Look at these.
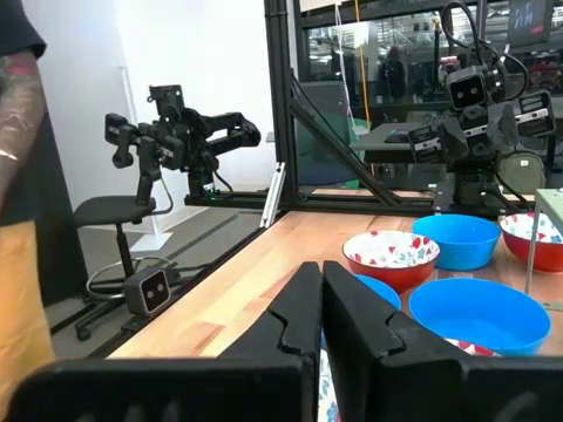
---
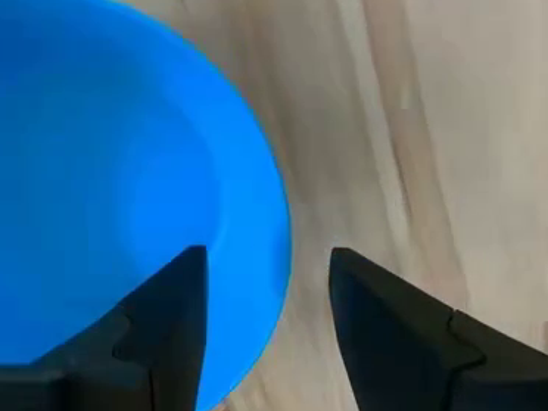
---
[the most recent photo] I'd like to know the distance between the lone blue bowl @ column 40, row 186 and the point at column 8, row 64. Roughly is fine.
4 cm
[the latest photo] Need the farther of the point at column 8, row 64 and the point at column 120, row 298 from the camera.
the point at column 120, row 298
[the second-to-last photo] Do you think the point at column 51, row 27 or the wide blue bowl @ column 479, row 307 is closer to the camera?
the wide blue bowl @ column 479, row 307
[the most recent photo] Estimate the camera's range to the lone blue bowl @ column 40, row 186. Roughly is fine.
16 cm
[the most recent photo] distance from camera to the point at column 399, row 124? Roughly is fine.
17 cm
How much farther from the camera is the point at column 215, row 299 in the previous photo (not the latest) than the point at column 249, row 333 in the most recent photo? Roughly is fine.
37 cm
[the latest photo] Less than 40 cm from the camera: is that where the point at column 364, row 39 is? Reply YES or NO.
YES
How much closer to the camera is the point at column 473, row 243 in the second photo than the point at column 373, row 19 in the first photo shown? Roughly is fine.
296 cm
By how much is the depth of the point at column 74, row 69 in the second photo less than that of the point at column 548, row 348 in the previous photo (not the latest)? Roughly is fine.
22 cm
